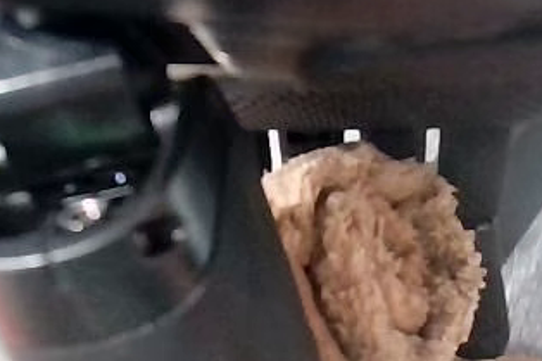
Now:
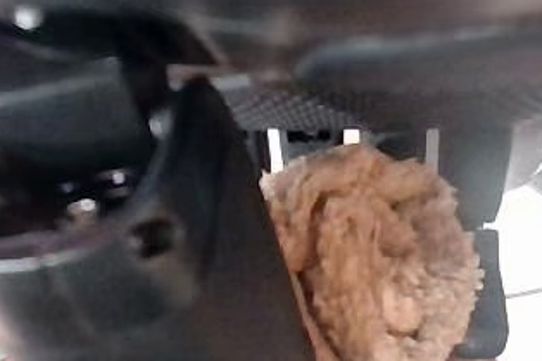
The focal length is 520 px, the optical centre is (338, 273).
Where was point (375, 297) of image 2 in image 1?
moved
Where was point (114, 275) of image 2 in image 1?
on the gripper
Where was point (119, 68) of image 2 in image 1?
on the gripper
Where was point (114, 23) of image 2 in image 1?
on the gripper
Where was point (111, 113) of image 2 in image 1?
on the gripper
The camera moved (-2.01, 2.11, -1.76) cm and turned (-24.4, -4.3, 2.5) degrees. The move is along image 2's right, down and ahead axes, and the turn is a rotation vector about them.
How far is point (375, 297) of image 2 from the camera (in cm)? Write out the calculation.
Match in image 1: it moved, so can't triangulate
Depth by eye ~ 8.3 cm
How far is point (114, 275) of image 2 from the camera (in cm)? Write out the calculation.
Match in image 1: it moves with the camera, so can't triangulate
Depth by eye ~ 5.2 cm
